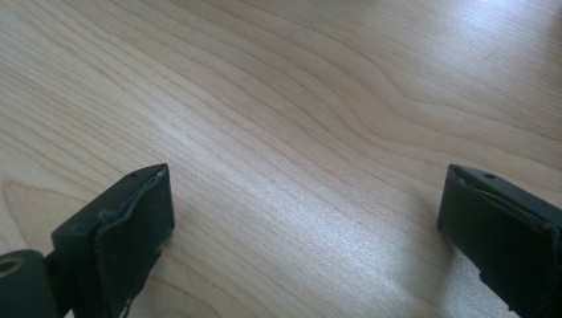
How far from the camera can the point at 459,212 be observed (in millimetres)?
77

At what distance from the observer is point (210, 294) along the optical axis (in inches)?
3.48

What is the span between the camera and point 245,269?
0.092 meters

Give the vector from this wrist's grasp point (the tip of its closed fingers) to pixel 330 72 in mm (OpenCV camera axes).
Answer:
(14, -45, 17)

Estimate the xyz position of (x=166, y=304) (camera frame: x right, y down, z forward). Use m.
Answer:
(-0.035, 0.044, 0.087)

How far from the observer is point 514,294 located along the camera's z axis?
0.207ft

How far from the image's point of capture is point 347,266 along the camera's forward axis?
92 millimetres

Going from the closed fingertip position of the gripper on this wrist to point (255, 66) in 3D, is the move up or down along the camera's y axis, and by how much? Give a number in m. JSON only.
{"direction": "up", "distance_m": 0.048}

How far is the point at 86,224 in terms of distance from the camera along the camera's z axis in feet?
0.183

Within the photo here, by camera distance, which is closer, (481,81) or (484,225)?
(484,225)

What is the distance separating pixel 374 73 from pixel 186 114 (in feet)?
0.276

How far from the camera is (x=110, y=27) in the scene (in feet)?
0.466

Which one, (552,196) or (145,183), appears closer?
(145,183)

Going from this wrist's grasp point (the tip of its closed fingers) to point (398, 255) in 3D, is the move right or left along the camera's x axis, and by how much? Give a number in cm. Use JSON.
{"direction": "right", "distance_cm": 3.0}

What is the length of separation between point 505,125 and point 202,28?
0.142 m

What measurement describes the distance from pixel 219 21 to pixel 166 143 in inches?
2.83

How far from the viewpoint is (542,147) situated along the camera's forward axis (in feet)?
0.367

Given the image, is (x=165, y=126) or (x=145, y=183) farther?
(x=165, y=126)

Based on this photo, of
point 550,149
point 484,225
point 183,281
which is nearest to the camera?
point 484,225

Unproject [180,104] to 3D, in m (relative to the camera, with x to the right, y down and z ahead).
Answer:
(-0.042, -0.023, 0.121)

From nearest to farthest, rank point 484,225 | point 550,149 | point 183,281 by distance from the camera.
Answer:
point 484,225 < point 183,281 < point 550,149

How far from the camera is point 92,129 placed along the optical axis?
11.5 centimetres

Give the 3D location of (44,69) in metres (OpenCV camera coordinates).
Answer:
(-0.107, -0.040, 0.129)

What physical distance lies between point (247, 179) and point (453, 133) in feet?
0.276

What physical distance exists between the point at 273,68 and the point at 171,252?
0.086 metres

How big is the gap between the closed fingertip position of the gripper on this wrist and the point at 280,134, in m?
0.019

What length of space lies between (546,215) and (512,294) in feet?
0.065
